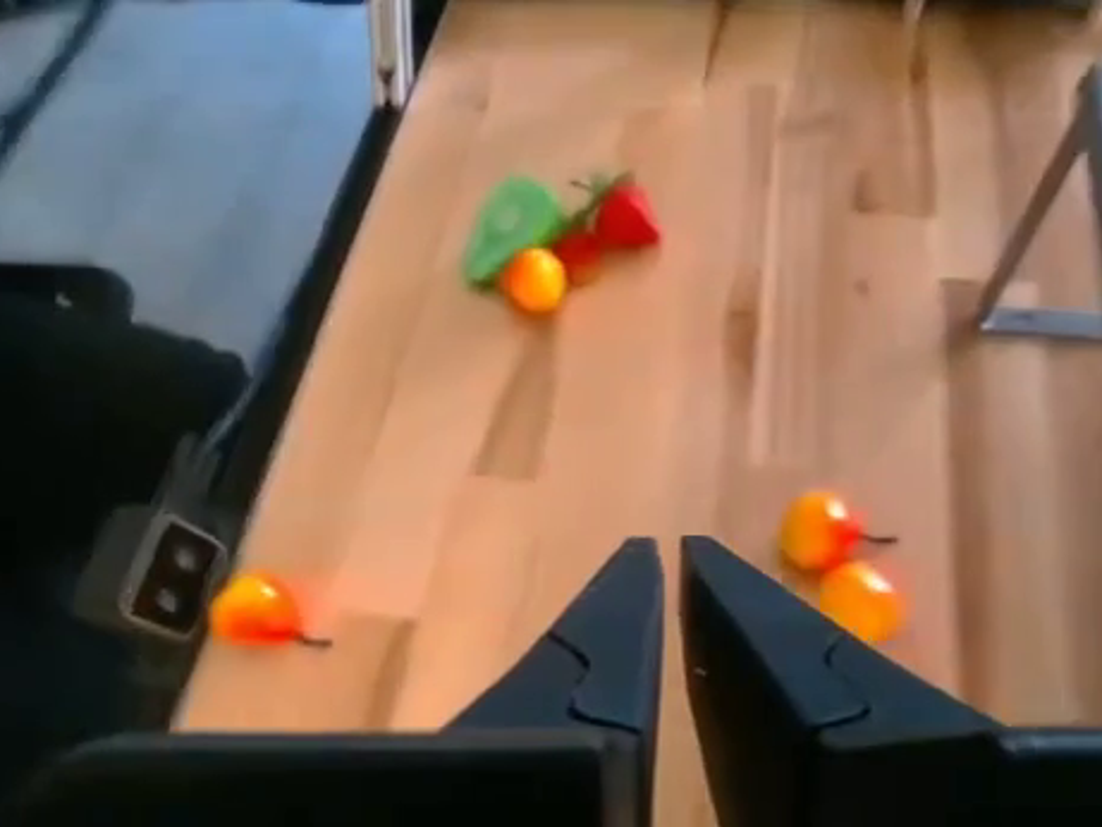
Length of the straight line joining the perforated metal stand near (1060, 323) and the green slice near (519, 225)? (Unit: cm) Format: JSON

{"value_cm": 26.6}

